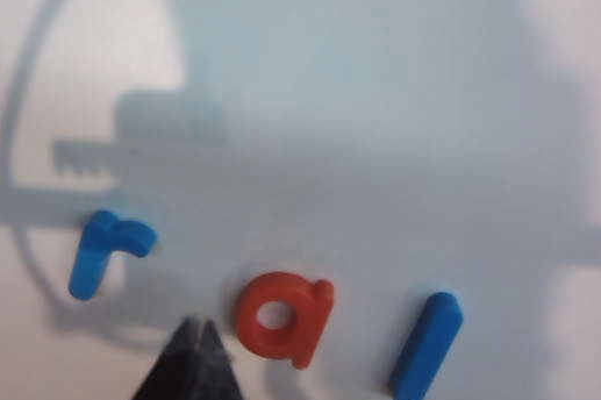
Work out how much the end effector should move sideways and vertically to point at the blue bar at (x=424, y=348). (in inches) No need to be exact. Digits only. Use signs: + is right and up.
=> [2, -1]
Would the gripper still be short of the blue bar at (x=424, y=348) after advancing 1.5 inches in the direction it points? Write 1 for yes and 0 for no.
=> 0
